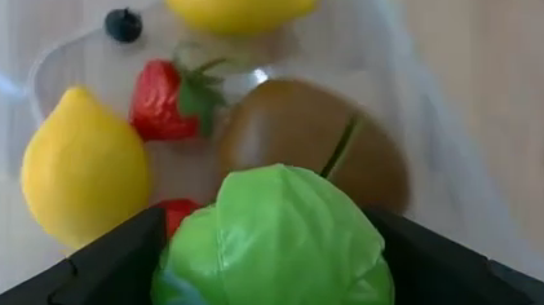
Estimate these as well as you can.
Q1. When passing the small dark berry at pixel (124, 25) over to the bright green leafy ball at pixel (273, 274), does the object travel rightward in the photo?
A1. yes

Q2. Which way should the camera pan to push the red strawberry at pixel (162, 100) out of the frame as quickly as possible: right or left?
A2. right

Q3. Which way do you tap the brown fruit at pixel (303, 131), left or right in this view, to open the gap between it and the red strawberry at pixel (162, 100)?
A3. right

Q4. Which side of the bright green leafy ball at pixel (273, 274) would I tap, right or left as seen in the image, to move it farther from the small dark berry at pixel (124, 25)?
A4. left

Q5. Towing the red strawberry at pixel (162, 100) and the bright green leafy ball at pixel (273, 274) away from the lens together, is the red strawberry at pixel (162, 100) the trailing one?
A5. no

